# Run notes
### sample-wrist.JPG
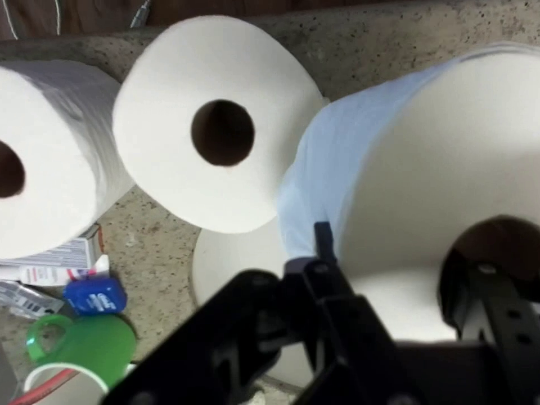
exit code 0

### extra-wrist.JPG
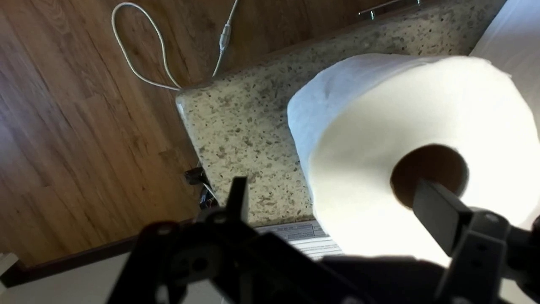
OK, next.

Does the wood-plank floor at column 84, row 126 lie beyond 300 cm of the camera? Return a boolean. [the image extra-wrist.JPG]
false

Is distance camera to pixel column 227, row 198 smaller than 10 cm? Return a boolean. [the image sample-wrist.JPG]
false

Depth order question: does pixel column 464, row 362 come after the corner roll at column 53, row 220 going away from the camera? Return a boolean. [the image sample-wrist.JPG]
false

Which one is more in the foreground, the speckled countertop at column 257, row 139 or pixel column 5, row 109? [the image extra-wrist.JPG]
The speckled countertop at column 257, row 139 is closer.

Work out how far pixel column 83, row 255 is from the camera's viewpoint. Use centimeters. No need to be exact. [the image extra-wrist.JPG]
135 cm from the camera.

